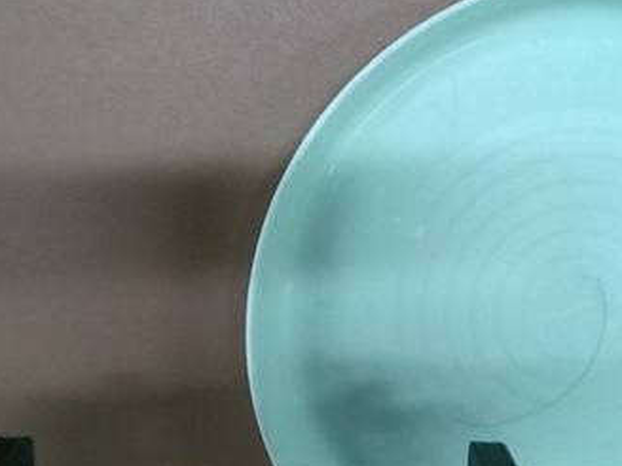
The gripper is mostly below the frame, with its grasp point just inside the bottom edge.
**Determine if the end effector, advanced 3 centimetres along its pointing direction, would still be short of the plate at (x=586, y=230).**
Yes

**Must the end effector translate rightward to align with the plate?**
Yes

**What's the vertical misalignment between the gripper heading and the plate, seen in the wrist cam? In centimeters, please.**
up 4.5

